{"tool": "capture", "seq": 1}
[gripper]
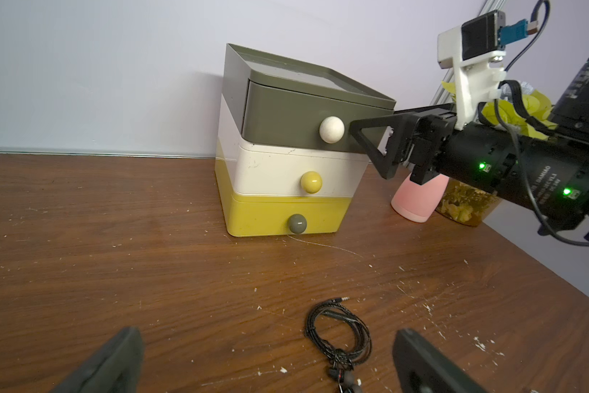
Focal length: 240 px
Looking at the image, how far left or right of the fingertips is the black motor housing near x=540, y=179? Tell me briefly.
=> 22.1 cm to the right, more or less.
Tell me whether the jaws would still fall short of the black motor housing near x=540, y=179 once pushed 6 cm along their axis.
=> yes
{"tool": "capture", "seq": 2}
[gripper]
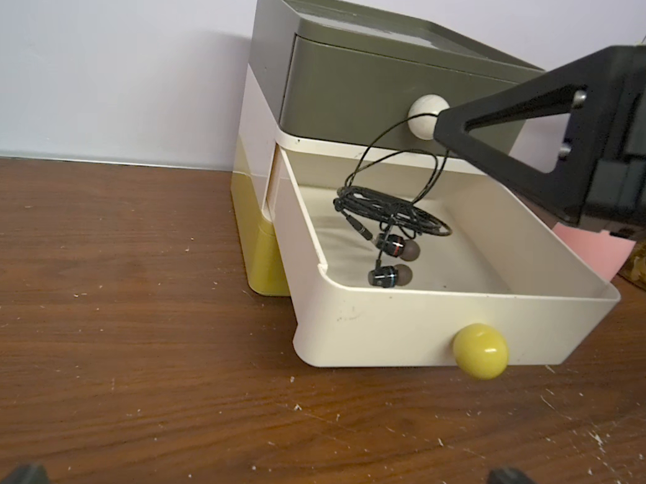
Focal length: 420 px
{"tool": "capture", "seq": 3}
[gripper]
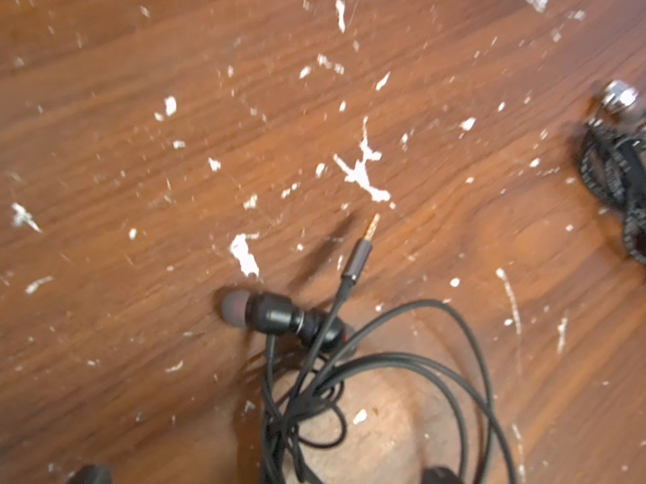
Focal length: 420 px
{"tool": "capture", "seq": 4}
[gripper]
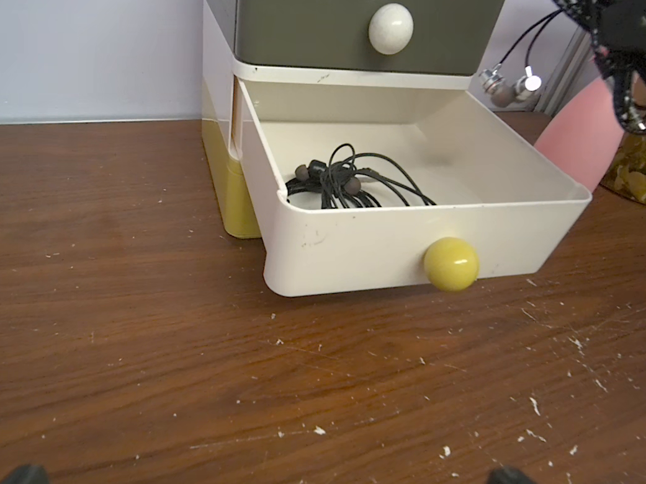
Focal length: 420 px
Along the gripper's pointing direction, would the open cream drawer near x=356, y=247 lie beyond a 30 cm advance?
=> no
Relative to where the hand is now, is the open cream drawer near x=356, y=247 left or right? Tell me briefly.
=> Right for the open cream drawer near x=356, y=247.
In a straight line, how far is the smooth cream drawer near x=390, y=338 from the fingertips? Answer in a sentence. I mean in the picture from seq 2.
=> Distance is 15.5 cm.
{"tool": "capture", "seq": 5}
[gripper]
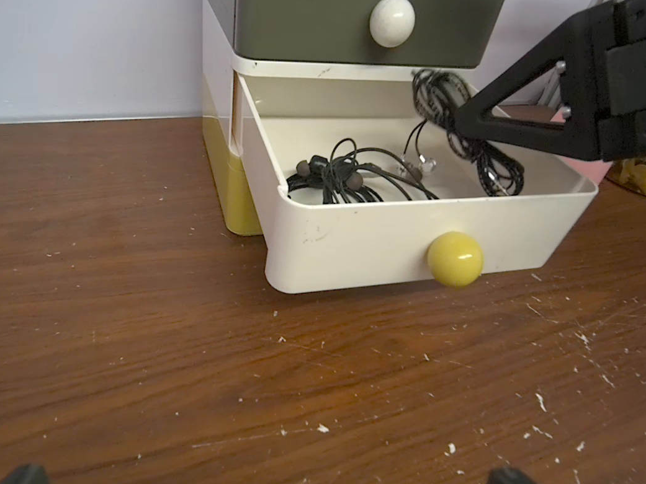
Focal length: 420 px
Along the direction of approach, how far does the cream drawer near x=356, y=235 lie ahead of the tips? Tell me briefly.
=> Roughly 13.6 cm.
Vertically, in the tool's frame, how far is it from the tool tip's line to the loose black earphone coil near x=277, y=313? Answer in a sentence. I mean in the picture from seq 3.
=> That's 1.0 cm up, gripper frame.
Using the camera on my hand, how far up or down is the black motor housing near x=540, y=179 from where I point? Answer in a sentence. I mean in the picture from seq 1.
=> Moving 1.0 cm up aligns it.
